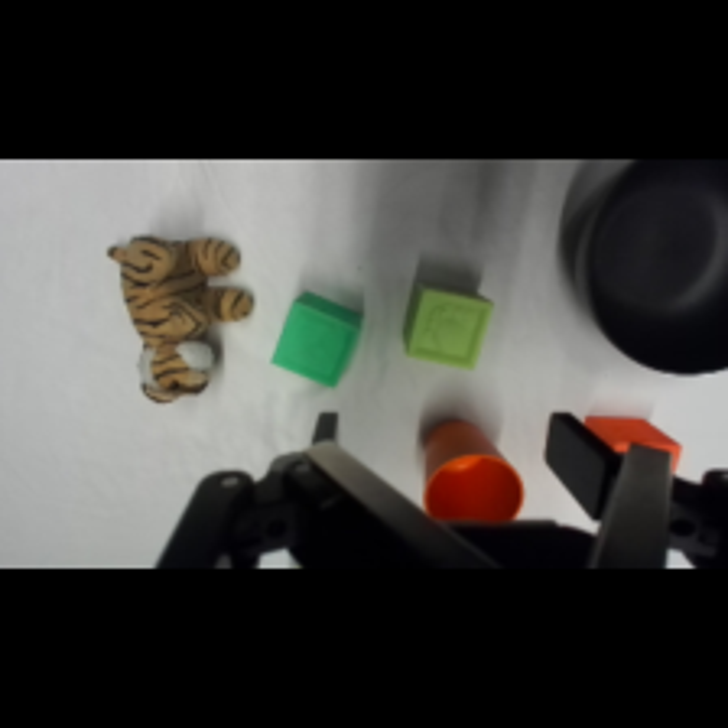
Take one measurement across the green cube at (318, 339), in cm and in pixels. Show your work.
Physical size ~ 5.7 cm
Opposite edges: (284, 325), (353, 353)
Size in the image = sqrt((353 - 284)**2 + (353 - 325)**2) = 74 px
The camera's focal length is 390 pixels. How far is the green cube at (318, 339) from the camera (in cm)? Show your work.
Distance = focal length * physical size / size in the image = 390 * 5.7 / 74 = 30.0 cm
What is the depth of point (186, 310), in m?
0.277
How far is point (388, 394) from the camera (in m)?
0.369
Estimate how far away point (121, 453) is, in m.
0.395
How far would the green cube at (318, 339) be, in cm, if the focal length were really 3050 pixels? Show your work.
Distance = focal length * physical size / size in the image = 3050 * 5.7 / 74 = 234.9 cm
